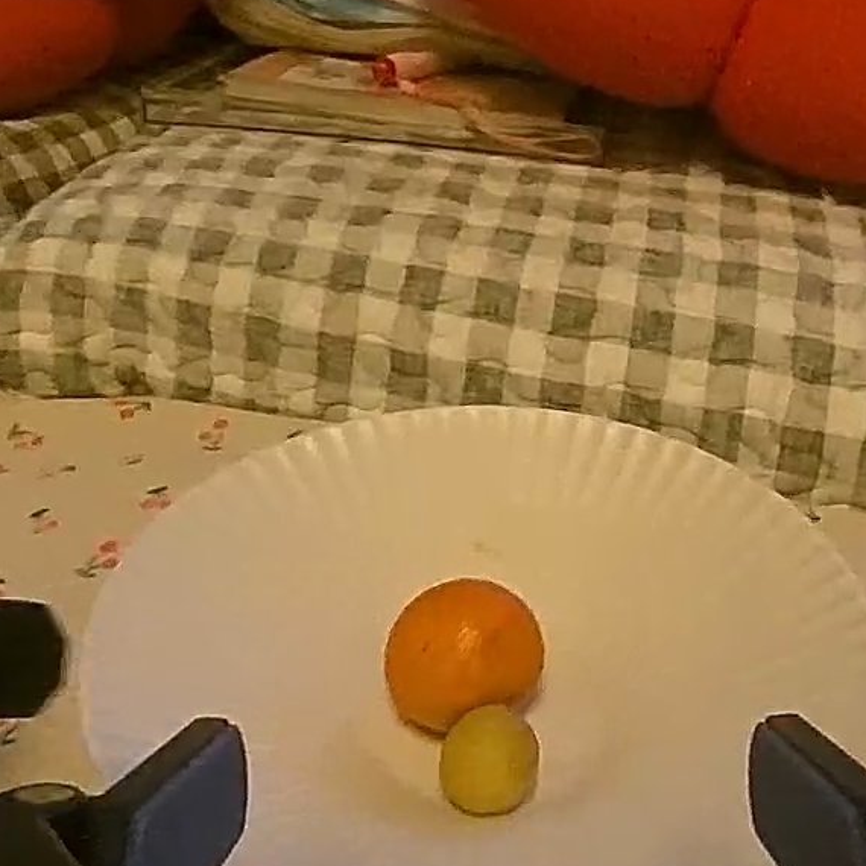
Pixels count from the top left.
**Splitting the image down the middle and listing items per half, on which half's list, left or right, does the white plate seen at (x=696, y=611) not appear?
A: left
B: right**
A

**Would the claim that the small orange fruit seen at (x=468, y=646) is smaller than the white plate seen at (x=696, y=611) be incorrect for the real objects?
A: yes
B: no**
B

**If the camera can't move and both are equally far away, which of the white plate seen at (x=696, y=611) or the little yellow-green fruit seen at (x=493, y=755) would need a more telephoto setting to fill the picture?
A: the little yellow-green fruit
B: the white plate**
A

